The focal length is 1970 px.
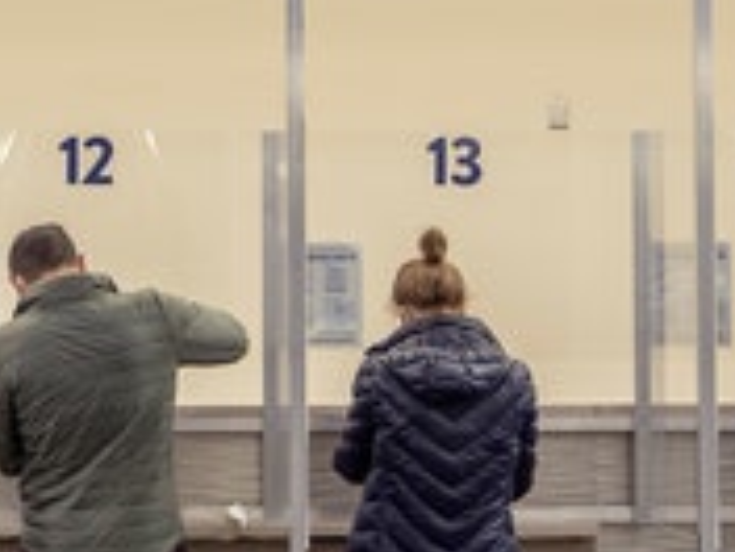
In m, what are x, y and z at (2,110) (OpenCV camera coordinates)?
(-1.28, -0.58, 6.85)

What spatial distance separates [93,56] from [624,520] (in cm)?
287

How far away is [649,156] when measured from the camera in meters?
5.02

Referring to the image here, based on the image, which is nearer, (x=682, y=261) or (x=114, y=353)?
(x=114, y=353)

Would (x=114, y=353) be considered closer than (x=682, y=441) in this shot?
Yes

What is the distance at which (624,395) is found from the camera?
5.04 meters

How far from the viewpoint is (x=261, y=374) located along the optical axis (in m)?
5.22

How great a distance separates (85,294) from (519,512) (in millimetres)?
1278

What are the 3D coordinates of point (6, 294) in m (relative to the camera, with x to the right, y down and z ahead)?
(-0.97, 0.05, 5.24)

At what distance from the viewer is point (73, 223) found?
545cm

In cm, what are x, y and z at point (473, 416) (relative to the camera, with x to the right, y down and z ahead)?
(22, 30, 433)

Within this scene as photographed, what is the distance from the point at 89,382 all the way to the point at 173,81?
288cm

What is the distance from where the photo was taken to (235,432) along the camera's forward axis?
15.8 ft

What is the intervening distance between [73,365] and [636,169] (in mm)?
1591

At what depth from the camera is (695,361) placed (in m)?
4.88

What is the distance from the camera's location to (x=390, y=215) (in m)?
5.27

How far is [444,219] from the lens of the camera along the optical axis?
5.22m

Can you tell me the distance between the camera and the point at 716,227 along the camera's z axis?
4.97 meters

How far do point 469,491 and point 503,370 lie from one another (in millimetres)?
275

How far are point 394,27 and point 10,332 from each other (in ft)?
10.3
